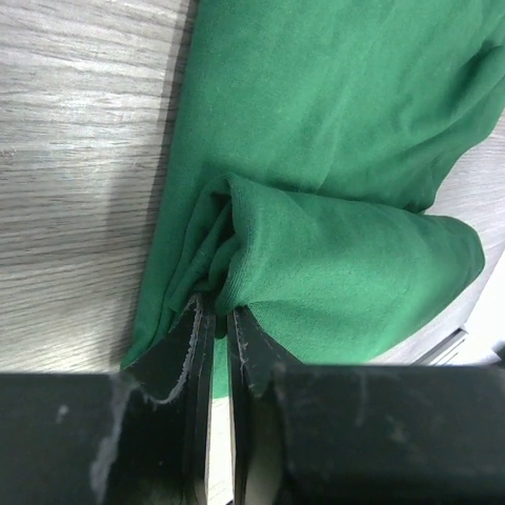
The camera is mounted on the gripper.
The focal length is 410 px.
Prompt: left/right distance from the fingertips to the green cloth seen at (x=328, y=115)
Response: 1.7 in right to line up with the green cloth seen at (x=328, y=115).

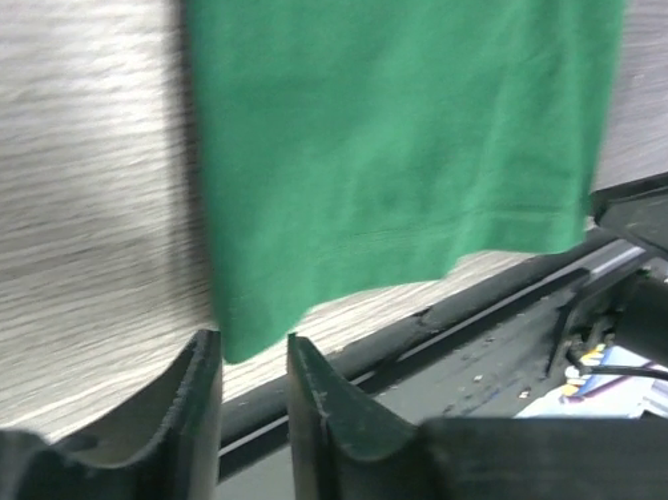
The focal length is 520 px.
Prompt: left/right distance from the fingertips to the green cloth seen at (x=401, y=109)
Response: 2.0 in right to line up with the green cloth seen at (x=401, y=109).

